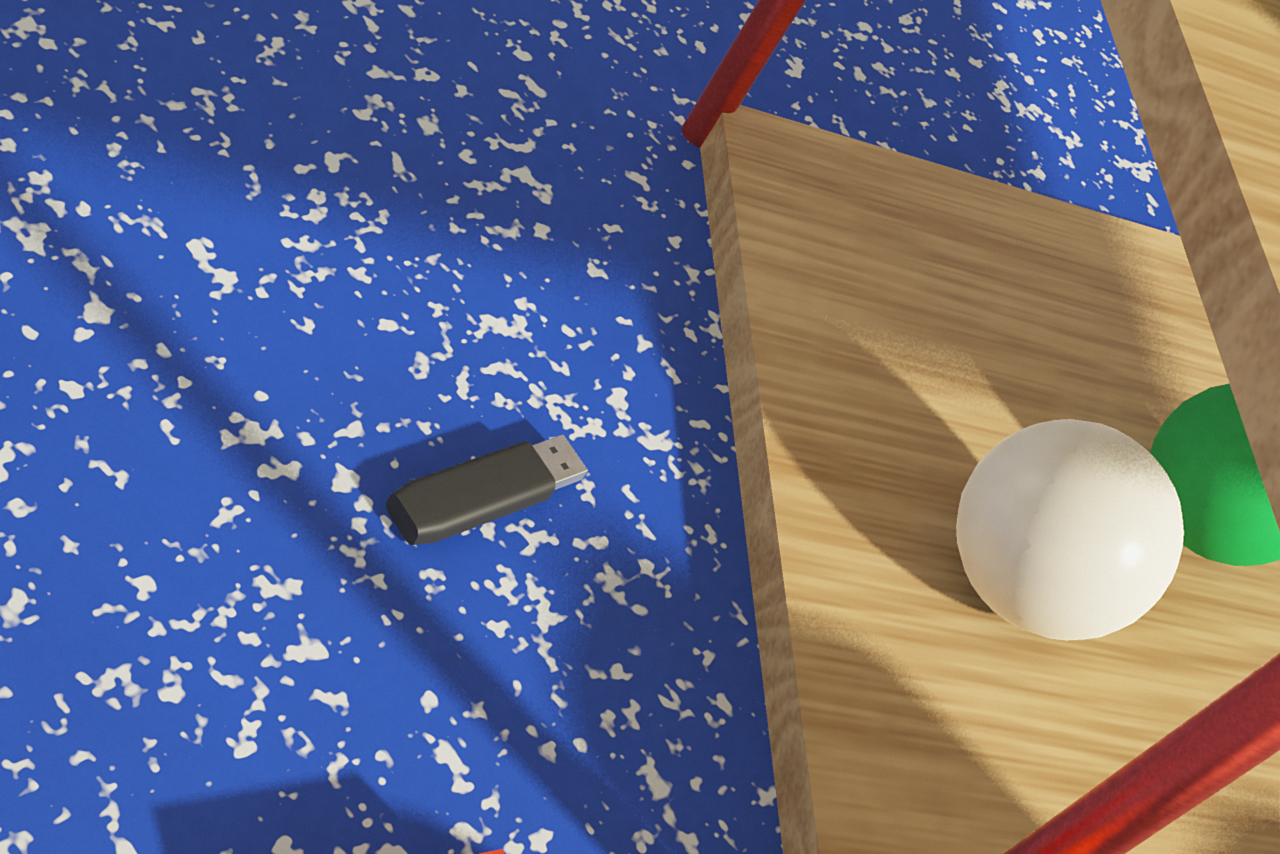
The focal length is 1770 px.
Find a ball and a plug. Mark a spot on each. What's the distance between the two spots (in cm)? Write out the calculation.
Ball: at (1069, 529), depth ≈ 42.9 cm
Plug: at (483, 489), depth ≈ 43.1 cm
Gap in the image plane ≈ 14.3 cm
Depth gap = 43.1 − 42.9 = 0.2 cm
Total distance = √(gap in the image plane² + depth gap²) = √(14.3² + 0.2²) = 14.3 cm
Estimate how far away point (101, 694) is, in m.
0.369
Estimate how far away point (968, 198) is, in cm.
57.6
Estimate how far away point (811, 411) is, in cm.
48.5
